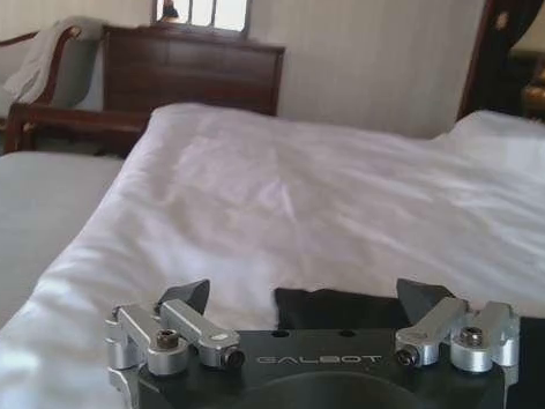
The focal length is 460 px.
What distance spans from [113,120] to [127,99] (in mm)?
1498

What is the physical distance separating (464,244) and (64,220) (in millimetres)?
833

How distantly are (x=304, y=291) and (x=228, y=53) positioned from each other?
106.64 inches

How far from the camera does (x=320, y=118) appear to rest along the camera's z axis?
3640 millimetres

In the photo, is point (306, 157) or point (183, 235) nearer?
point (183, 235)

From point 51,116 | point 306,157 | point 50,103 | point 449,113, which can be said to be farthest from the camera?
point 449,113

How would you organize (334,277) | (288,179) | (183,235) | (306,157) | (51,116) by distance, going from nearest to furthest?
(334,277)
(183,235)
(288,179)
(306,157)
(51,116)

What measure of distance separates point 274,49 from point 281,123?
5.214 feet

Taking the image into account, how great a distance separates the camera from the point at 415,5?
134.54 inches

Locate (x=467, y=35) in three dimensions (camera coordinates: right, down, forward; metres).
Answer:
(1.551, -1.348, 3.531)

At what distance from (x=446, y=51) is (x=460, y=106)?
464 millimetres

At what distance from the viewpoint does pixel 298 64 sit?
3479mm

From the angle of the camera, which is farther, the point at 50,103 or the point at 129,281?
the point at 50,103

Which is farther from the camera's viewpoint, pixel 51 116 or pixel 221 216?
pixel 51 116

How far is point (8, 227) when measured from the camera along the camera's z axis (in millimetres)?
965

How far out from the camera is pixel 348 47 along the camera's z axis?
3.476 m

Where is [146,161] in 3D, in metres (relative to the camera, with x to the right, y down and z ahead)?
(-0.267, -0.092, 0.964)

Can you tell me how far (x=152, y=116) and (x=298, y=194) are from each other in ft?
3.109

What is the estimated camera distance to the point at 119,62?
2.892m

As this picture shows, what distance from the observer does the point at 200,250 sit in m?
0.577

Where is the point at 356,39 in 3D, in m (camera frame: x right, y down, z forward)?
(0.650, -1.275, 3.461)

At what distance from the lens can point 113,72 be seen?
2904 millimetres

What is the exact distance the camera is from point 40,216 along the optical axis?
103.3 cm
